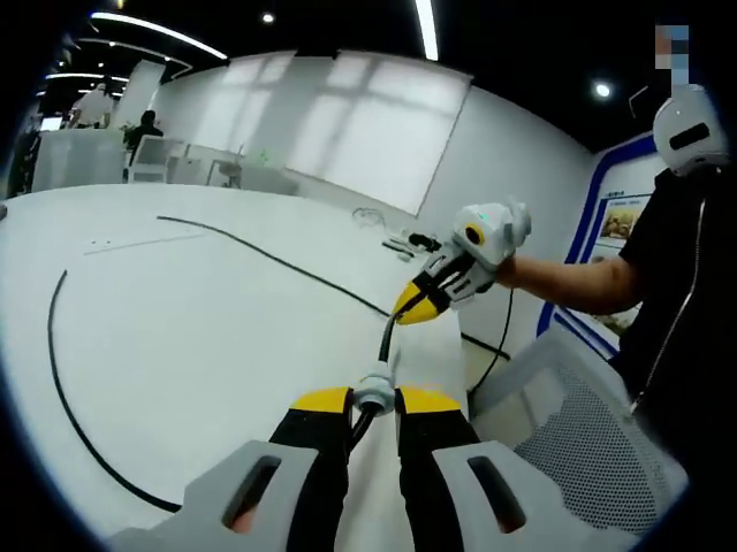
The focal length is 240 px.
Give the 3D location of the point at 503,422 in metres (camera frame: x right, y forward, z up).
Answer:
(0.163, 0.230, -0.178)

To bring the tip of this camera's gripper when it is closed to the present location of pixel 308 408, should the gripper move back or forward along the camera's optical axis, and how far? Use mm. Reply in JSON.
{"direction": "back", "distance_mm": 30}

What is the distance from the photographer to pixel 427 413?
0.271 feet

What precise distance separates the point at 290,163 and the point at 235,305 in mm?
2827

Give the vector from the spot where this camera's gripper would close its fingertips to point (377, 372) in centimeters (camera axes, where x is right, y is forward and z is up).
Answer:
(-0.1, 1.6, 0.6)

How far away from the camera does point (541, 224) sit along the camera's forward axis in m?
1.986

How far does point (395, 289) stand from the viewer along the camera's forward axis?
63.0 centimetres

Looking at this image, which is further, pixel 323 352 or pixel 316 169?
pixel 316 169

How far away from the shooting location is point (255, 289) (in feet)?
1.175

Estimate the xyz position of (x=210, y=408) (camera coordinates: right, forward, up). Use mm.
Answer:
(-135, 149, -108)

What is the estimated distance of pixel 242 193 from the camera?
1128 millimetres

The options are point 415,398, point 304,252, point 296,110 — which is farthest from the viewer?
point 296,110

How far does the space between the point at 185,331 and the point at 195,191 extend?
936mm

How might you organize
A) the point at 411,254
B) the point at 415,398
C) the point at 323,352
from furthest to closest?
the point at 411,254 > the point at 323,352 > the point at 415,398

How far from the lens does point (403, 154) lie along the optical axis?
2277 mm

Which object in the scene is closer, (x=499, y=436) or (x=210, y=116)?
(x=499, y=436)

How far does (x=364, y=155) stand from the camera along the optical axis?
2.381 meters

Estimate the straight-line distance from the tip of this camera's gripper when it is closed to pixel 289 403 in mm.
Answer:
129

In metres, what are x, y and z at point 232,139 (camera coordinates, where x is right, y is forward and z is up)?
(-2.058, 2.713, 2.054)

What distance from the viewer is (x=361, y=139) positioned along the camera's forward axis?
2.344 meters

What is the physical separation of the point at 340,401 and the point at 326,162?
9.225 ft

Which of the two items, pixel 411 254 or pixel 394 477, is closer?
pixel 394 477

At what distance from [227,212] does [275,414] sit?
74.0cm

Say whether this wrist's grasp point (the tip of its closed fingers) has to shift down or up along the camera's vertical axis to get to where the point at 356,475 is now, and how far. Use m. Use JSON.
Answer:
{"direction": "down", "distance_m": 0.101}

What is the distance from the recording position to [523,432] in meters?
0.190

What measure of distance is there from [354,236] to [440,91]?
2216 millimetres

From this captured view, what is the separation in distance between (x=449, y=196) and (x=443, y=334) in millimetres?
2058
